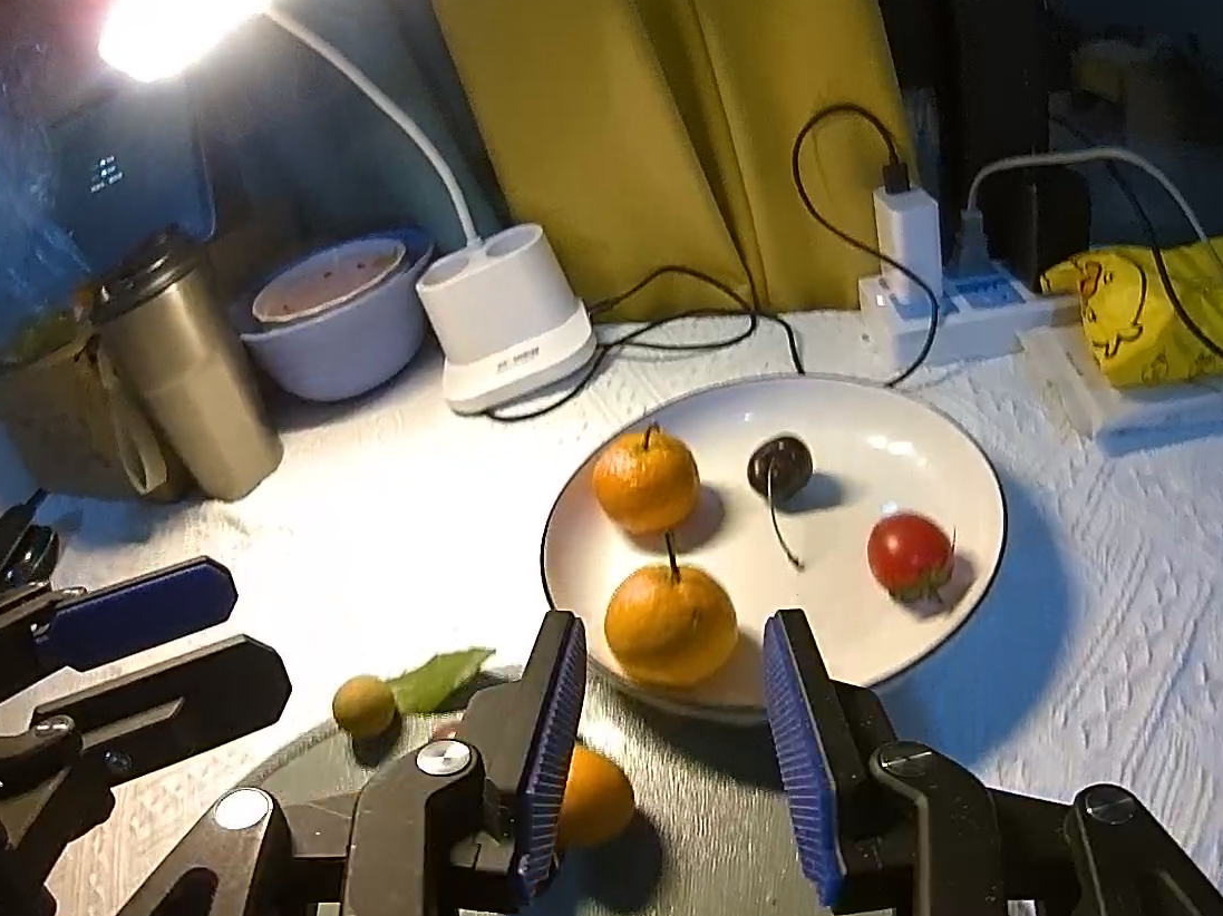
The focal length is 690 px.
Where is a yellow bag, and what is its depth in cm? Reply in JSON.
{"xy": [1137, 335], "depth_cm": 26.1}
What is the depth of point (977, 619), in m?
0.227
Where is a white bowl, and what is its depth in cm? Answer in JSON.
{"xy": [357, 341], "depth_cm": 40.4}
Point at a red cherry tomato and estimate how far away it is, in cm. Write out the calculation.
Location: (908, 547)
Endpoints: (882, 585), (936, 525)
Span in the image = √((936 - 882)² + (585 - 525)²) = 81 px
True span ≈ 2.8 cm
Depth = focal length · true span / span in the image = 690 · 2.8 / 81 = 23.9 cm
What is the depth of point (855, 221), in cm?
37.8
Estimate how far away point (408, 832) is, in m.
0.061
